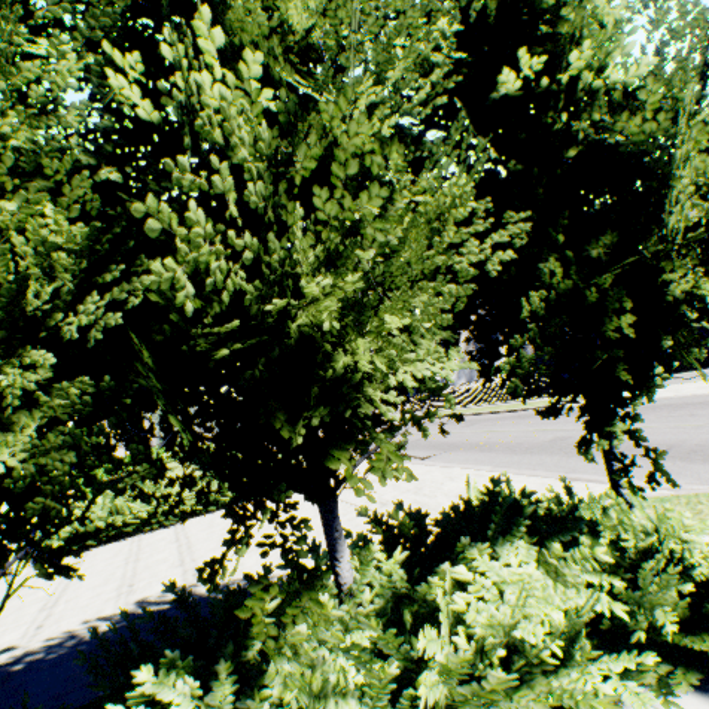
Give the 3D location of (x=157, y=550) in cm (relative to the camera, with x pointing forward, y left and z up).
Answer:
(1131, 499, -492)

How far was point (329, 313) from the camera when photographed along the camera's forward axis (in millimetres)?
2816

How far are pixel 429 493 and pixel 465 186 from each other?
878 centimetres

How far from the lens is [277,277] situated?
2530 millimetres

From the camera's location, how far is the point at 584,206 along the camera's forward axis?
469cm

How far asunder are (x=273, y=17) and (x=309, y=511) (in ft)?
34.6

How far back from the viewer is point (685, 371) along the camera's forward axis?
24907 mm

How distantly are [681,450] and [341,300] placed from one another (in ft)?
34.0

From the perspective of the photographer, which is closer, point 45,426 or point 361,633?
point 45,426

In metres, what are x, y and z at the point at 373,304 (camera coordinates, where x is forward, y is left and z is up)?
(2.75, -0.09, 0.28)

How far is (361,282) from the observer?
98.5 inches

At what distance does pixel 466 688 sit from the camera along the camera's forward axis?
296 centimetres

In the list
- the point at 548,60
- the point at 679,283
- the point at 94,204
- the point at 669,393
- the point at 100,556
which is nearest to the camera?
the point at 94,204

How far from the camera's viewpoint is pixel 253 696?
114 inches

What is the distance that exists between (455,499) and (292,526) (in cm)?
766

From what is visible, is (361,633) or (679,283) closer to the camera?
(361,633)

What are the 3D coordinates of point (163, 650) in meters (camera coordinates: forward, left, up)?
(2.89, 1.24, -1.91)

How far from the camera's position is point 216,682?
2.85 meters

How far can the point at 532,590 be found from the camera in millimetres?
3784

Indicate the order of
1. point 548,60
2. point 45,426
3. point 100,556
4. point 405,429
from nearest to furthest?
point 45,426, point 405,429, point 548,60, point 100,556

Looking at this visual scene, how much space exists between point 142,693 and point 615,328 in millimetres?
4509

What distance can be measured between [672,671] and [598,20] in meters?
6.07

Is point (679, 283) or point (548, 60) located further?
point (548, 60)
